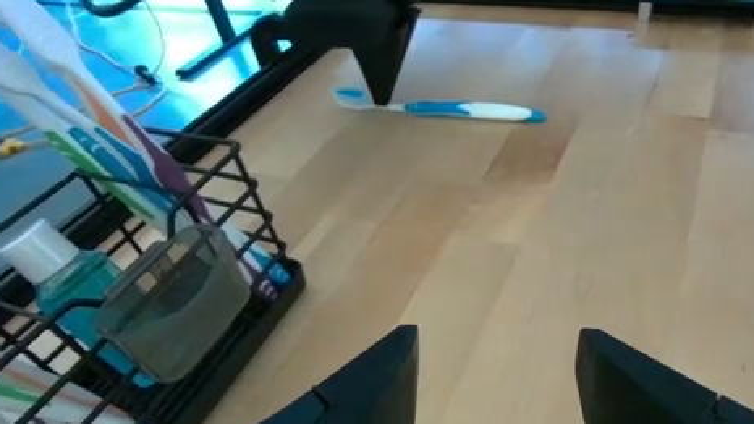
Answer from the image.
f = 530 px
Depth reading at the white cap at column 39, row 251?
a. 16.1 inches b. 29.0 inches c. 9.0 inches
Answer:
c.
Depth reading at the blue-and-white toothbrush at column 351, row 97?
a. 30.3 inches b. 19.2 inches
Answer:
b.
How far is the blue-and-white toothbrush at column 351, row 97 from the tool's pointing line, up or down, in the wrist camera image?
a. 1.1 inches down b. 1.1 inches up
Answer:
b.
